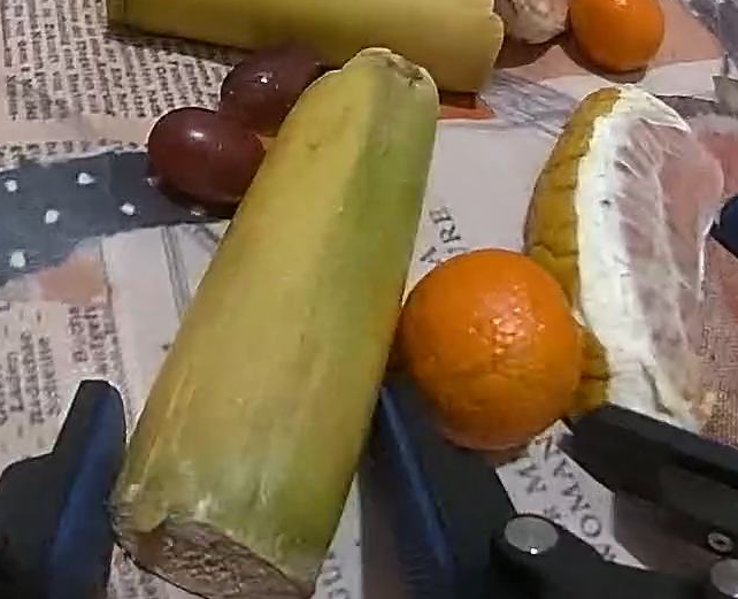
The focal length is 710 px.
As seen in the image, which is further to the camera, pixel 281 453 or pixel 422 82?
pixel 422 82

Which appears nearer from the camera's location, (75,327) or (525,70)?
(75,327)

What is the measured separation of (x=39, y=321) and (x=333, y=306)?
0.192 feet

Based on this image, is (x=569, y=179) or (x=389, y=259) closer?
(x=389, y=259)

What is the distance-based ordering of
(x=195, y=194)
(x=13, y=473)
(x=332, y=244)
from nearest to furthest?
(x=13, y=473) → (x=332, y=244) → (x=195, y=194)

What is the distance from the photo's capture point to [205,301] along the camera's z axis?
0.112 meters

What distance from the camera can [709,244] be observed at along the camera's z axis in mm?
184

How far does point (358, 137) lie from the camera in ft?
0.426

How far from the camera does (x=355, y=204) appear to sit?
12.2 cm

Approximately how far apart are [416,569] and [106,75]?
0.138 m

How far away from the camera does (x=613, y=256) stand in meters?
0.146

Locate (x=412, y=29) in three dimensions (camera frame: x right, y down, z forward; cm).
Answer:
(1.3, -6.9, 17.4)

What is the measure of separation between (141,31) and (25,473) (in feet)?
0.436

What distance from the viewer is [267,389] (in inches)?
3.90

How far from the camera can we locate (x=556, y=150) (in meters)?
0.178

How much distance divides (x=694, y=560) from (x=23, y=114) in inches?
7.07

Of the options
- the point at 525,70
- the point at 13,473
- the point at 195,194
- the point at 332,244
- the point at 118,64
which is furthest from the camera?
the point at 525,70

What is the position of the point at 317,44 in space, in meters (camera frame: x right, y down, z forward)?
(-0.012, -0.066, 0.175)

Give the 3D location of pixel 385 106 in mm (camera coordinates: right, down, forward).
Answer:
(4, -38, 137)

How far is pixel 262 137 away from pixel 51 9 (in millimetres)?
72

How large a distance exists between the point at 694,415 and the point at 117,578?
0.396 feet

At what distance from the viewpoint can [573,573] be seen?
0.248ft

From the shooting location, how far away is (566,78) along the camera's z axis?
0.686 feet
